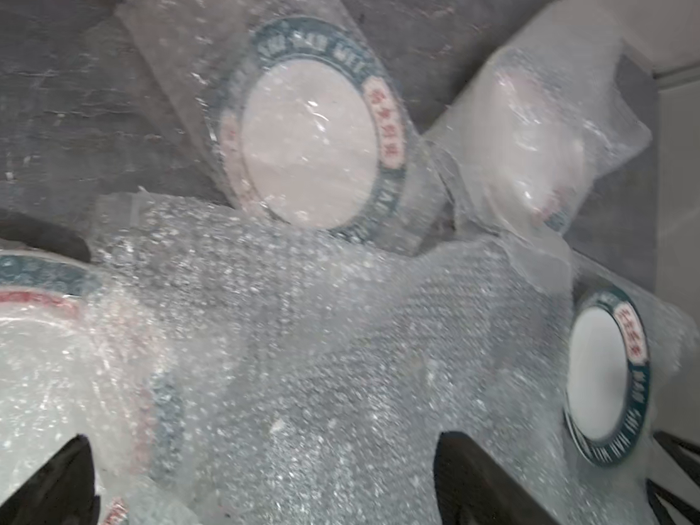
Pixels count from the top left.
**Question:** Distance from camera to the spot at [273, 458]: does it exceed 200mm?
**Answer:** Yes

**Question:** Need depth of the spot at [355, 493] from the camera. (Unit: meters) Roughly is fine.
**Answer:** 0.36m

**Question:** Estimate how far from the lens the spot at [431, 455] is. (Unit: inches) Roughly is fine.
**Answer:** 16in

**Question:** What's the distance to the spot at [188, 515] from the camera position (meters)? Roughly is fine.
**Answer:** 0.28m

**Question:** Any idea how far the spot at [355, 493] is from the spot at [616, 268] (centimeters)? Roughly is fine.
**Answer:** 48cm

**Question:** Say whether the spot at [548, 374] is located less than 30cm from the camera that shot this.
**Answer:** No

